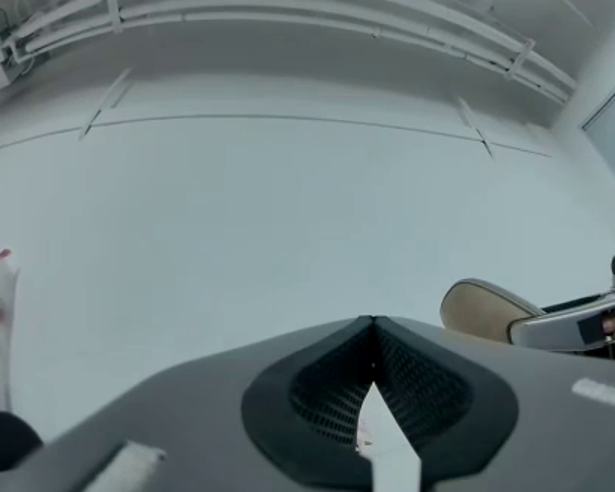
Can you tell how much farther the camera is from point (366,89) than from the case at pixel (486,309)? Point (366,89) sits 101.8 cm further back.
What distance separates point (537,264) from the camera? Depth: 73.6 cm.
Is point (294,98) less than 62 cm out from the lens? no
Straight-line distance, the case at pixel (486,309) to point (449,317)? It comes to 4.9 cm.
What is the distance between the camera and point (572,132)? Its depth is about 97.2 cm.
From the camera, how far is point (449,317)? The camera is 22.4 cm from point (449,317).
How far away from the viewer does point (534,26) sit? Somewhere near 87.7 cm.
